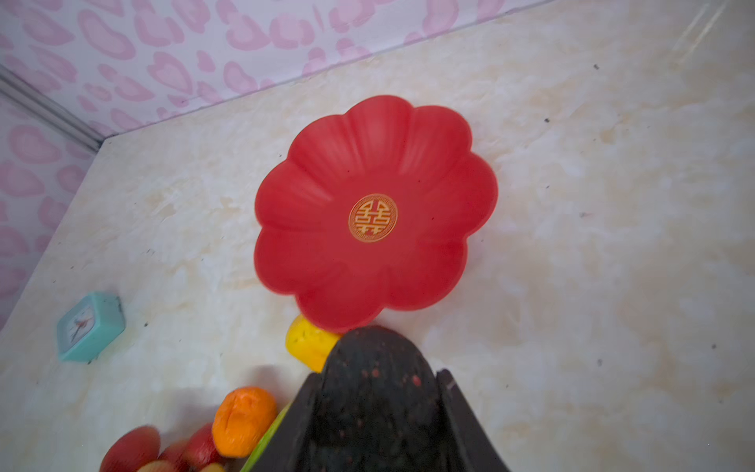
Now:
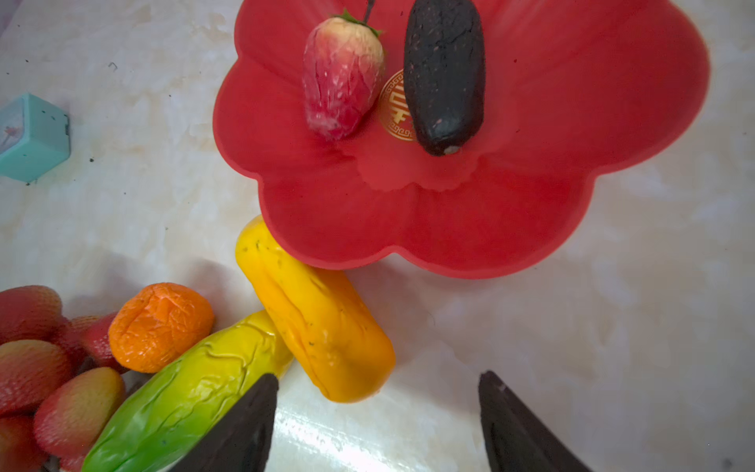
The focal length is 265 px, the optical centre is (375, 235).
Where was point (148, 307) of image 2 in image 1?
[235, 406]
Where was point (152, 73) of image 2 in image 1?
[184, 248]
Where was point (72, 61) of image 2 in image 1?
[114, 257]
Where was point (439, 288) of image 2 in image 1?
[419, 323]
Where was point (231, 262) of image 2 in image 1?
[279, 359]
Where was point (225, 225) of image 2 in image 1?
[267, 336]
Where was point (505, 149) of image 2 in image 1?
[430, 230]
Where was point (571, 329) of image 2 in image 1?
[499, 319]
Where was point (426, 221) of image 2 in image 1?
[398, 285]
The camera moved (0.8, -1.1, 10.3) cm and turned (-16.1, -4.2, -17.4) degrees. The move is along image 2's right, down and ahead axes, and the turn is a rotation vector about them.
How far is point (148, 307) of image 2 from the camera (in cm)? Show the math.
Same point in image 1: (235, 406)
Lens distortion: small, but non-square pixels can throw off triangulation
Estimated depth ~ 16.0 cm
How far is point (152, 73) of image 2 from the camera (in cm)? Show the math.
Same point in image 1: (184, 248)
Lens distortion: small, but non-square pixels can throw off triangulation
Estimated depth ~ 27.2 cm
